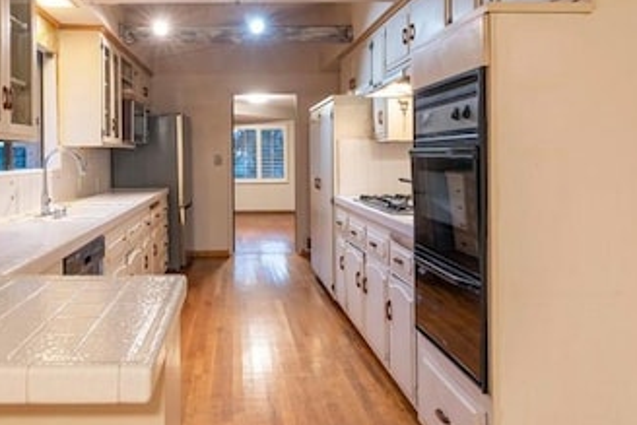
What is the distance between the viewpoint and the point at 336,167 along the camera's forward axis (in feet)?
14.2

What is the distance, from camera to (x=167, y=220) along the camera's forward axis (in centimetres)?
537

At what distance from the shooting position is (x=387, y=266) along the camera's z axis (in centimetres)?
301

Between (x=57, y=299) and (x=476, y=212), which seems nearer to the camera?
(x=57, y=299)

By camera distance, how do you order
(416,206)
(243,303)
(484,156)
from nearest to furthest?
(484,156), (416,206), (243,303)

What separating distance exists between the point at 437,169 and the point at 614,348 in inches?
31.8

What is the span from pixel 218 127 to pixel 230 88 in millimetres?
494

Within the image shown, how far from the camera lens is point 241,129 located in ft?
34.1

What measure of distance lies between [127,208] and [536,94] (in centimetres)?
242

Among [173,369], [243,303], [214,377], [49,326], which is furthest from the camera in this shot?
[243,303]

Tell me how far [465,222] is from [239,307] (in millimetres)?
2748

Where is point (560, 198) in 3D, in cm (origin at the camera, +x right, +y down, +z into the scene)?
(76, -5, 187)

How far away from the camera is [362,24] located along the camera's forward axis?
464 centimetres

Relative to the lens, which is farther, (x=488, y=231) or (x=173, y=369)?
(x=488, y=231)

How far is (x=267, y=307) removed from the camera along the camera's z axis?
4.41 meters

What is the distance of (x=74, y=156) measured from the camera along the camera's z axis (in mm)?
3921

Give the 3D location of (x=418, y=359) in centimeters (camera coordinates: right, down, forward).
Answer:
(42, 65, 254)

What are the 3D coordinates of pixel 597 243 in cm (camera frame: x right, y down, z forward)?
(87, 9, 190)

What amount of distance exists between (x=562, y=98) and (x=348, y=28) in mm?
3543

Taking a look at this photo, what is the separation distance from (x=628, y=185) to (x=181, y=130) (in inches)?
174

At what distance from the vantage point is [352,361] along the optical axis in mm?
3349

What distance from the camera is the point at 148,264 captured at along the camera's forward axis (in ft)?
13.6

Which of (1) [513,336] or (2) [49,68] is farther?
(2) [49,68]
